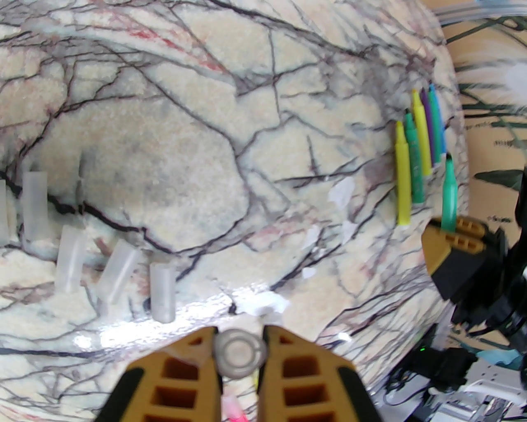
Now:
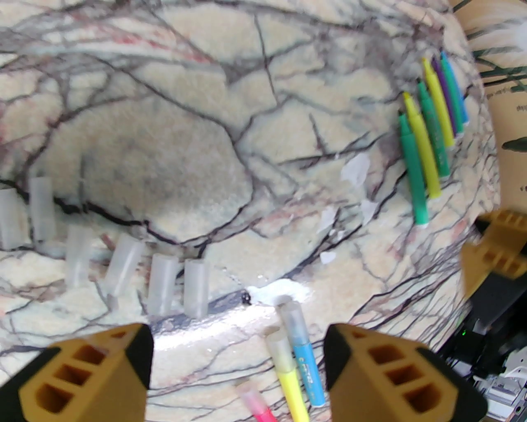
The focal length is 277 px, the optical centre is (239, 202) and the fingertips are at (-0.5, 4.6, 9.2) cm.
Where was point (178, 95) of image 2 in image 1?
[188, 102]
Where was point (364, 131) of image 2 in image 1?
[353, 156]
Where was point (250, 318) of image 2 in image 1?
[234, 327]
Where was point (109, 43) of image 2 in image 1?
[123, 34]
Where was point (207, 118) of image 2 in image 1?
[214, 129]
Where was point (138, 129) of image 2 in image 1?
[144, 131]
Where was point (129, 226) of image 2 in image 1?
[126, 232]
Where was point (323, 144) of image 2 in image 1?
[316, 166]
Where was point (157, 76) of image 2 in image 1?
[168, 78]
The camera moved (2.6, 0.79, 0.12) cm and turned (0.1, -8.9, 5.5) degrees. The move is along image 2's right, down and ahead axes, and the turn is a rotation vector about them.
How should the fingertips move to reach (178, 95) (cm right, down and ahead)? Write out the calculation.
Same point in image 1: (188, 102)
Lens distortion: small
Without the rotation = (188, 102) rotated by (-0.1, 8.9, -5.5) degrees = (222, 108)
Parallax in x = 222 − 178 = 44 px
Pixels from centre = 222 − 239 = -17 px
Depth = (focal length × move right − pixels from centre × move ahead) ÷ parallax = (277 × 2.6 − (-17) × 0.12) ÷ 44 = (720.2 − (-2.04)) ÷ 44 = 722.24 ÷ 44 = 16.4 cm
Right of the camera ≈ -3.9 cm
Down from the camera ≈ -6.8 cm
From the fingertips = (right, down, depth) − fingertips = (-3.9, -6.8, 16.4) − (-0.5, 4.6, 9.2) = (-3.4, -11.4, 7.2) cm
Would the fingertips close on that exact spot? no
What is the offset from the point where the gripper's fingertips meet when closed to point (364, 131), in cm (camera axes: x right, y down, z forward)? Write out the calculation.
Same point in image 1: (353, 156)
Lens distortion: too large to triangulate
Depth by eye ≈ 21.2 cm
Right of the camera ≈ 10.8 cm
Down from the camera ≈ -6.1 cm
From the fingertips = (right, down, depth) − fingertips = (10.8, -6.1, 21.2) − (-0.5, 4.6, 9.2) = (11.3, -10.7, 12.0) cm
Would the fingertips close on that exact spot? no
